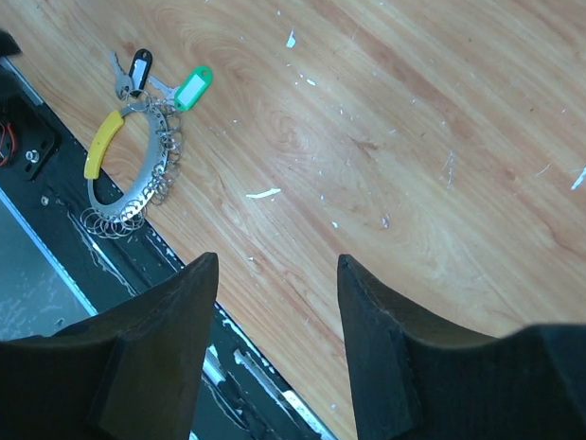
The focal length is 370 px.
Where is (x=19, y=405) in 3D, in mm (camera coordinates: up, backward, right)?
(-23, -46, -35)

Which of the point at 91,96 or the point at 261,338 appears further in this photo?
the point at 91,96

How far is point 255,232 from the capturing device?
344 millimetres

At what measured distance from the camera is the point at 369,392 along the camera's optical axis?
91 mm

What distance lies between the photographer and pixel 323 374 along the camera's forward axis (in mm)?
333

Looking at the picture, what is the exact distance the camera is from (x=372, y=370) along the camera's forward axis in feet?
0.291

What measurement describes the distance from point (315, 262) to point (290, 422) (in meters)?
0.156

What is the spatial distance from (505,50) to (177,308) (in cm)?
30.0

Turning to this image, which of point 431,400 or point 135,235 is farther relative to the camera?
point 135,235

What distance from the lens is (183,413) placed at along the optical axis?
0.341ft

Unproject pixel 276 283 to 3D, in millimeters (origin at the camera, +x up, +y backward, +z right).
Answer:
(-58, -341, -15)

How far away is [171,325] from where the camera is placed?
0.304 ft

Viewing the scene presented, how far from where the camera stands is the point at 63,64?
1.317 feet

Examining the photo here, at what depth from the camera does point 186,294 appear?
10.4 centimetres

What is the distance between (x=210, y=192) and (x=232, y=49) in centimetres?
13.5

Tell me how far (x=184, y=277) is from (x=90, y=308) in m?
0.359
